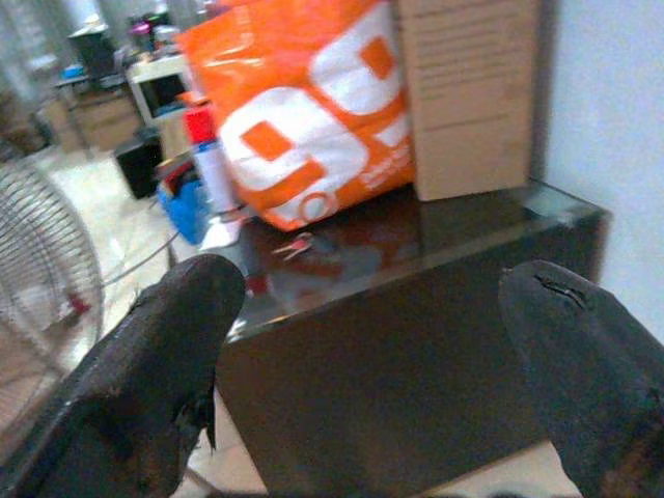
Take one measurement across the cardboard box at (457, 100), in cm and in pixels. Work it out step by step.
Actual size ~ 16.0 cm
Edge pixels: (410, 100), (531, 100)
Size in pixels = 531 - 410 = 121 px
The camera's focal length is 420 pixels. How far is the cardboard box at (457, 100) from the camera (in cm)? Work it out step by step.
Distance = focal length * actual size / size in pixels = 420 * 16.0 / 121 = 55.5 cm
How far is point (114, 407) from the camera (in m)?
0.059
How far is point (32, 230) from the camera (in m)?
0.479
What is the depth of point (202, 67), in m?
0.547
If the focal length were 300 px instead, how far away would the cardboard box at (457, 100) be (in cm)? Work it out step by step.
Distance = focal length * actual size / size in pixels = 300 * 16.0 / 121 = 39.7 cm
